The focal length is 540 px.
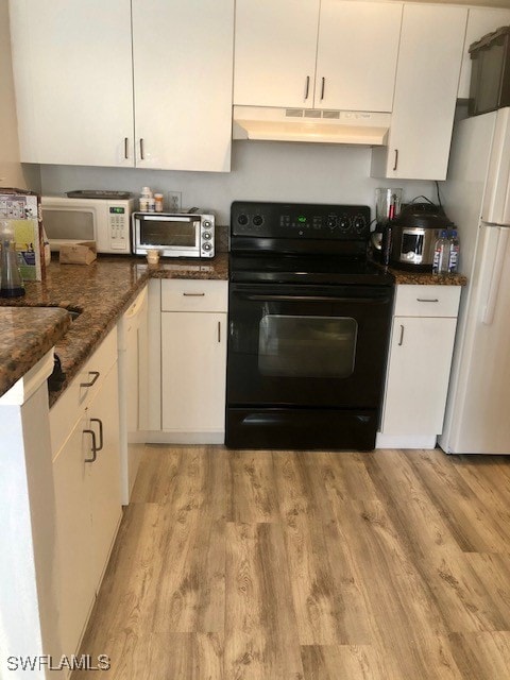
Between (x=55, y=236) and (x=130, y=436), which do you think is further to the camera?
(x=55, y=236)

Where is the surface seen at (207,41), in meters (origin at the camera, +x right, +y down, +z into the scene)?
(-0.23, -1.42, 2.57)

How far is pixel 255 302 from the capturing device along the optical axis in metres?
2.56

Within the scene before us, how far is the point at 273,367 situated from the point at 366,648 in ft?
4.40

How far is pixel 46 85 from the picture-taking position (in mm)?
2582

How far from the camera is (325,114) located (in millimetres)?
2693

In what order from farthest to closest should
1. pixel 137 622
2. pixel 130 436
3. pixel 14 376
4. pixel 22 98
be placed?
pixel 22 98 > pixel 130 436 > pixel 137 622 > pixel 14 376

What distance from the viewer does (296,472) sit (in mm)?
2596

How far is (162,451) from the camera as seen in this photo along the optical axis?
2750 millimetres

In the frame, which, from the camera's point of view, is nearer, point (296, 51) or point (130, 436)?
point (130, 436)

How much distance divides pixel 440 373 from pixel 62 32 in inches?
97.0

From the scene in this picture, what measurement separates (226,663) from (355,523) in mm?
843

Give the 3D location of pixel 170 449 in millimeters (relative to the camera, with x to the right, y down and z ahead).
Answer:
(-434, 565, 2766)

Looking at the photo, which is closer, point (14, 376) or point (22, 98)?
point (14, 376)

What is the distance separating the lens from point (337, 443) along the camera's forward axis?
9.16 ft

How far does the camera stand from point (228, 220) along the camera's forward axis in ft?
10.2

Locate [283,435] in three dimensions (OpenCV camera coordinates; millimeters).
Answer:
(145, 489, 2764)

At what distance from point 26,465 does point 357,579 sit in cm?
141

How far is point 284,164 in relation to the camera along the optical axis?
121 inches

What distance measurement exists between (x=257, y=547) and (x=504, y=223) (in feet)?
5.71

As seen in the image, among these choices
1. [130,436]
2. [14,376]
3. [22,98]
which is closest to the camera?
[14,376]

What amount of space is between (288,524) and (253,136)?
1.80 meters

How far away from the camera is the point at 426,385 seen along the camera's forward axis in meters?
2.76
